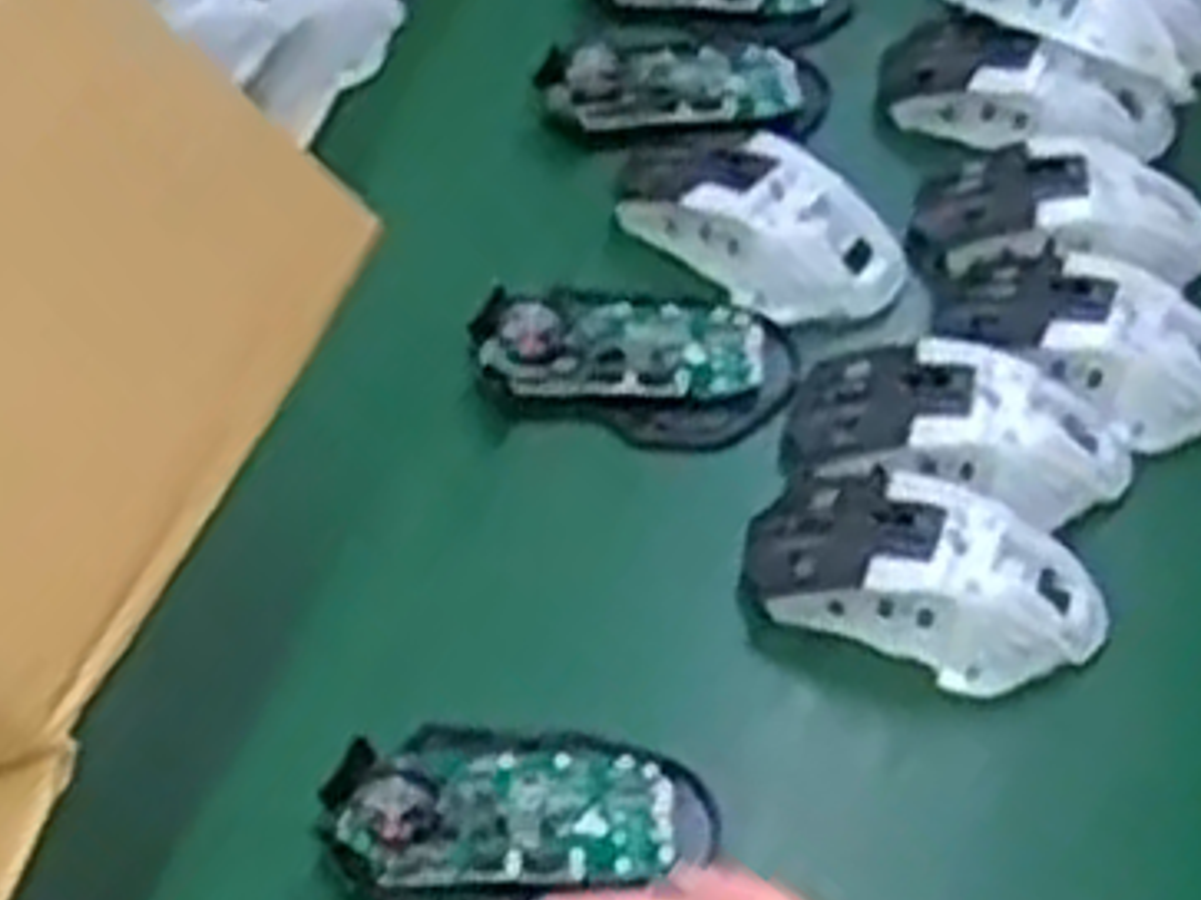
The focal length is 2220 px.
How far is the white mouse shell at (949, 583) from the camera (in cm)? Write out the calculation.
Opposite edges: (761, 512), (1103, 647)
Physical size ≈ 12.0 cm
Apparent size = sqrt((1103 - 761)^2 + (647 - 512)^2) = 368 px
Distance = focal length * physical size / apparent size = 2220 * 12.0 / 368 = 72.4 cm
